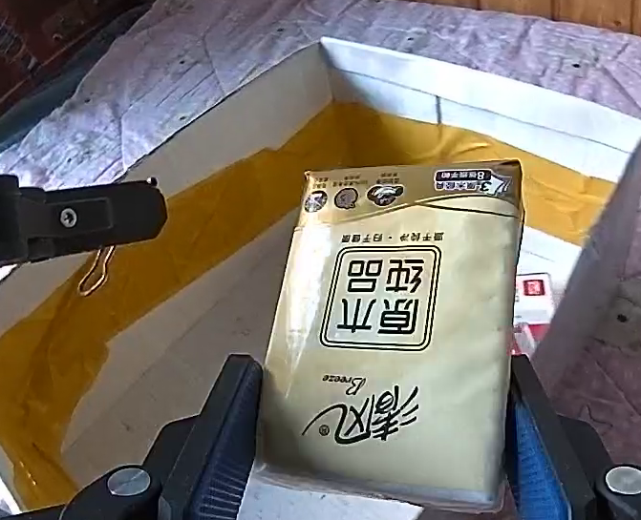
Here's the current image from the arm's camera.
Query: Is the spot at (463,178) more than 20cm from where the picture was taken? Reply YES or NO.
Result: NO.
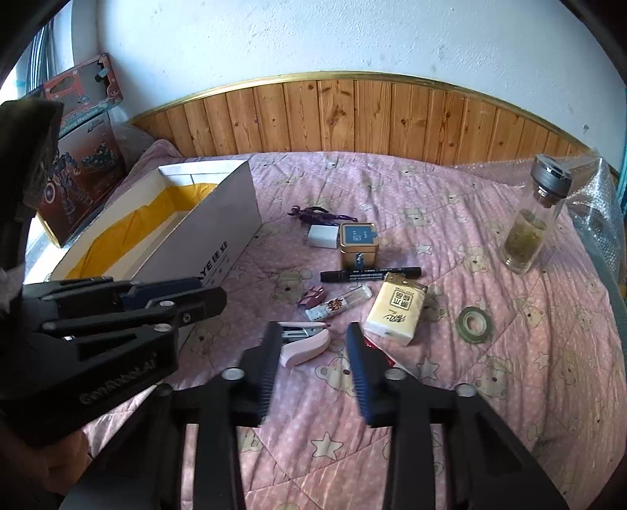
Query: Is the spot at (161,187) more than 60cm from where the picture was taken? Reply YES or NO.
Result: NO.
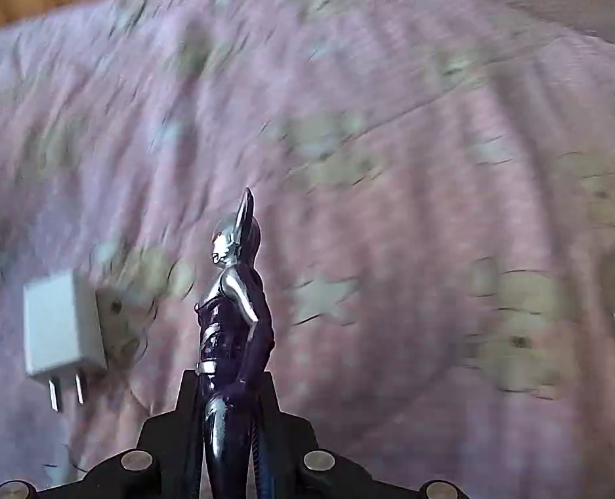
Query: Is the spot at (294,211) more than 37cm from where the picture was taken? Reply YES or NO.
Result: NO.
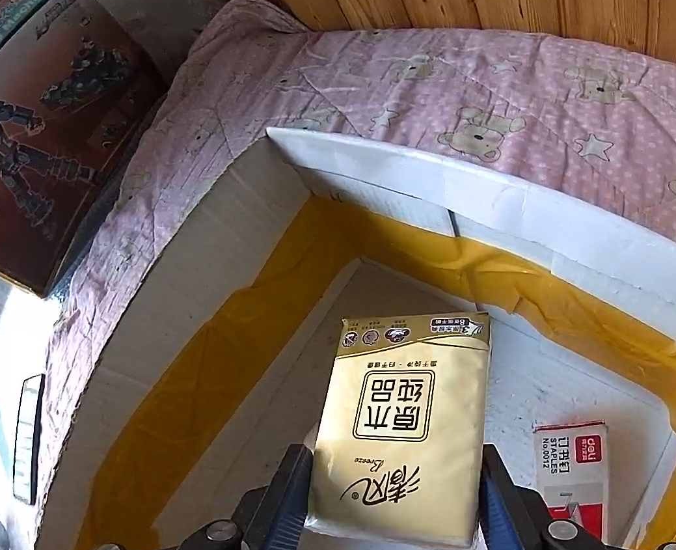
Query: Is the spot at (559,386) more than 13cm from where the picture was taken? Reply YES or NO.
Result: YES.
